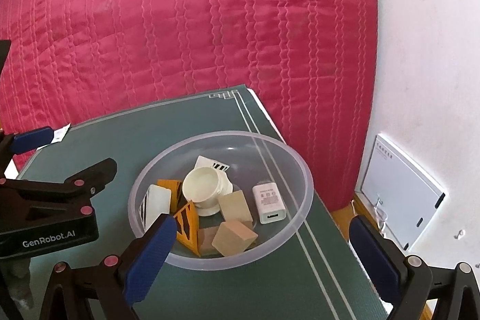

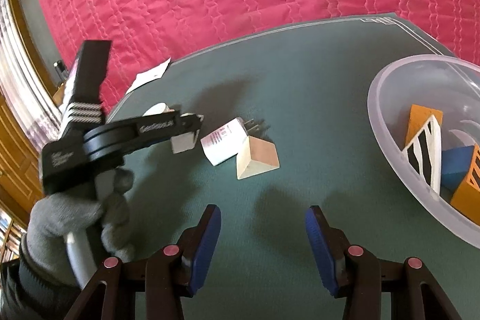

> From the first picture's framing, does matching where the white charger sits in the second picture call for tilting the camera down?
Yes
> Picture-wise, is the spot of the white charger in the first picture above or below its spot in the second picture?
Below
